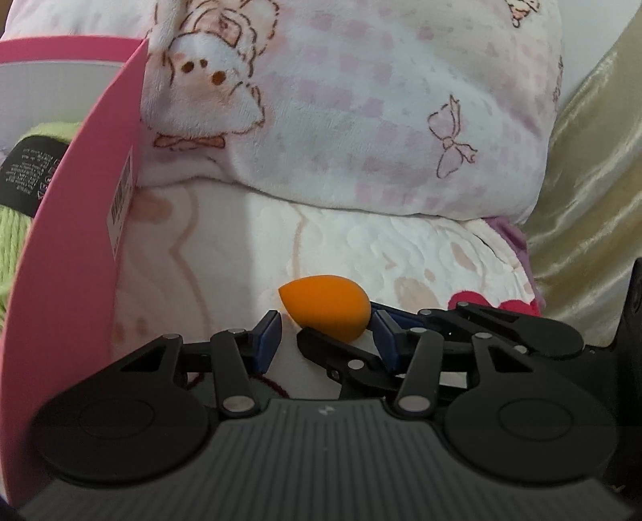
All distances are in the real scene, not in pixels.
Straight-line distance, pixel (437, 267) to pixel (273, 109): 20 cm.
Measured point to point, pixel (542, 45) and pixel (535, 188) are 20 cm apart.
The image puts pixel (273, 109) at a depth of 18 cm.
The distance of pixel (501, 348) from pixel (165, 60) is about 22 cm.
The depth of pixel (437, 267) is 27 cm.
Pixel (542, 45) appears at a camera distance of 23 cm.
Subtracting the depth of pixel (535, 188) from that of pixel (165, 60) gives -19 cm.
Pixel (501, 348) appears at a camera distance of 8 cm.
